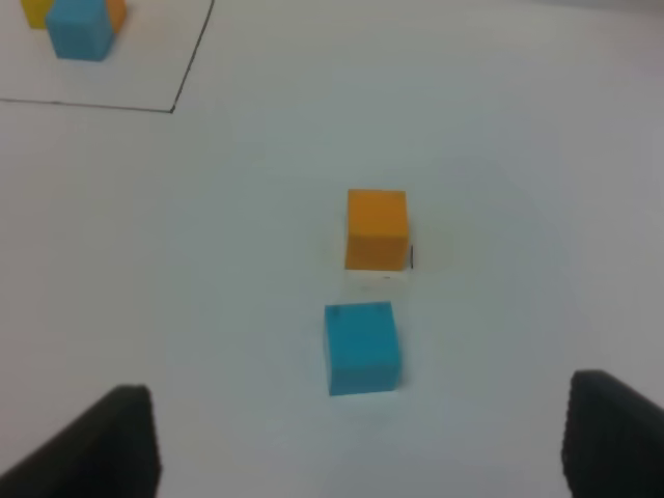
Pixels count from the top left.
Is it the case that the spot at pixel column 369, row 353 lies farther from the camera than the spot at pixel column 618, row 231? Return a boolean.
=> False
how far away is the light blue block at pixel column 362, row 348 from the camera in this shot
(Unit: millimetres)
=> Around 358 millimeters.
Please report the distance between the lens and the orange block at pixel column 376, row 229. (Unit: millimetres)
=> 408 millimeters or so.
